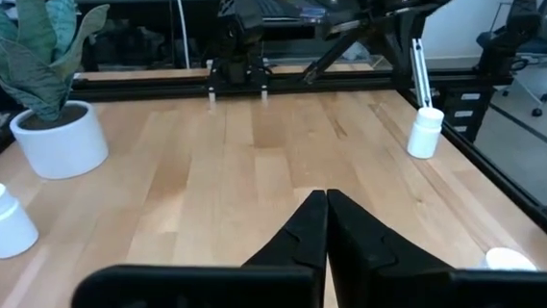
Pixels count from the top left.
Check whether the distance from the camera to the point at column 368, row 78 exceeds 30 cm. Yes
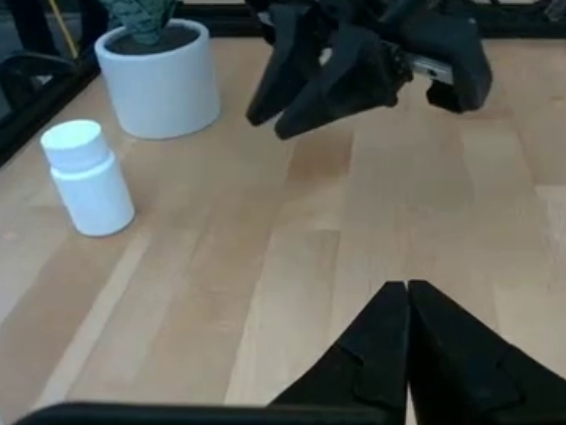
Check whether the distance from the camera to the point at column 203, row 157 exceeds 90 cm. No
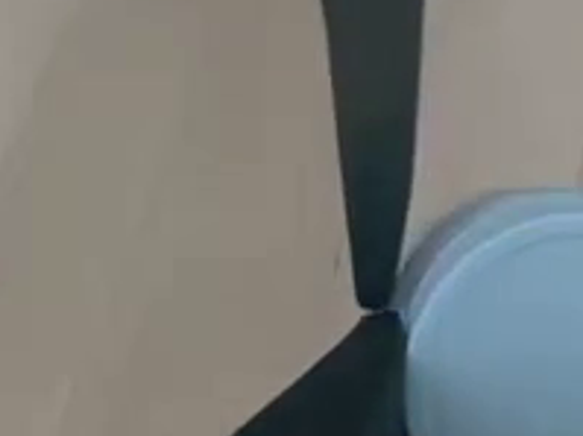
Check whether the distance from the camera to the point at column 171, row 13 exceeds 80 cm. No
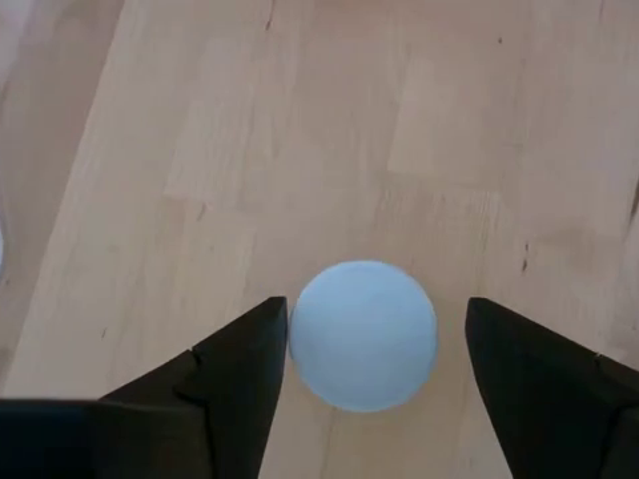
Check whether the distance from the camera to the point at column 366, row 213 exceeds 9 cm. Yes
